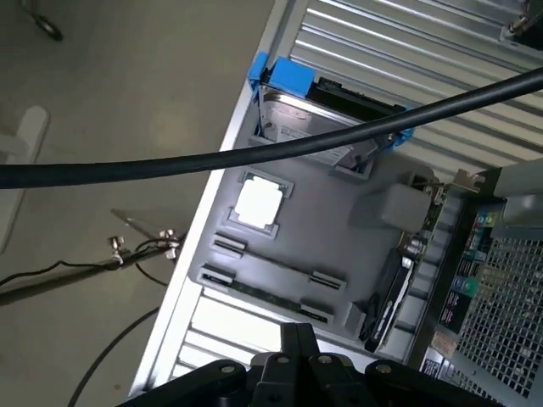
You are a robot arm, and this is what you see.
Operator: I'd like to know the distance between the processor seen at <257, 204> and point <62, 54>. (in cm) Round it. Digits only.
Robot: 135
